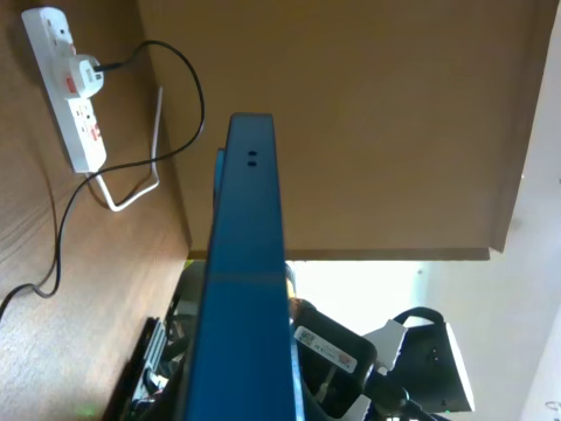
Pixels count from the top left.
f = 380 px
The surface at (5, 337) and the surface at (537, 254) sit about 124.6 inches from each other.
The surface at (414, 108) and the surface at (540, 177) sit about 86.5 inches from each other.
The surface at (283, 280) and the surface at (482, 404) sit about 160.3 inches from each other.
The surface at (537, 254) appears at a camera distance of 109.1 inches.
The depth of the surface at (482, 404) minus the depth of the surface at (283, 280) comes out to 130.2 inches.
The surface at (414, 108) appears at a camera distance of 32.4 inches.
